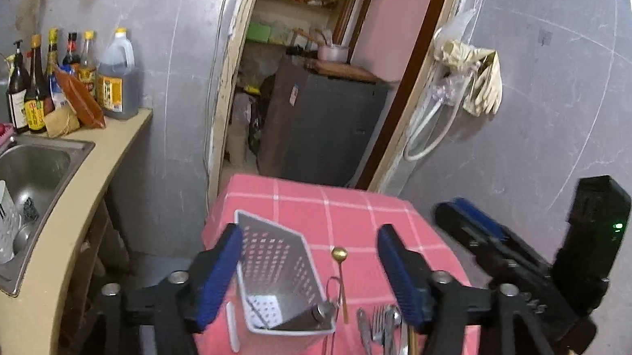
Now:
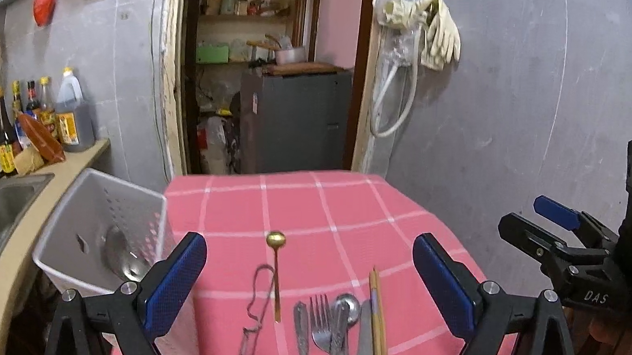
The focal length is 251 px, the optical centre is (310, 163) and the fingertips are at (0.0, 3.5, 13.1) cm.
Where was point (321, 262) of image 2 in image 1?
[373, 277]
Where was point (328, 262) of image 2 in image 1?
[378, 278]
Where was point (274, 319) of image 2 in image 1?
[343, 321]
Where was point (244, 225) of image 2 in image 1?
[309, 237]
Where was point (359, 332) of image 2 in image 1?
[401, 333]
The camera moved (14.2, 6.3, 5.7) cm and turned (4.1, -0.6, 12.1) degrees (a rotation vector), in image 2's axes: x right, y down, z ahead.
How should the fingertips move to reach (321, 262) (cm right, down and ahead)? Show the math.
Match in image 1: (373, 277)
Lens distortion: too large to triangulate
Depth ≈ 32.2 cm
Right of the camera ≈ 1.6 cm
Down from the camera ≈ 13.5 cm
Offset = (right, down, depth) - fingertips = (1.6, 13.5, 32.2) - (0.0, 3.5, 13.1) = (1.6, 10.0, 19.1) cm
Is that point where the fingertips would close? no
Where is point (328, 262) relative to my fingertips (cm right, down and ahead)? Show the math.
Match in image 1: (378, 278)
Lens distortion: too large to triangulate
Depth ≈ 32.2 cm
Right of the camera ≈ 2.5 cm
Down from the camera ≈ 13.6 cm
Offset = (right, down, depth) - fingertips = (2.5, 13.6, 32.2) - (0.0, 3.5, 13.1) = (2.5, 10.1, 19.1) cm
Is that point where the fingertips would close? no
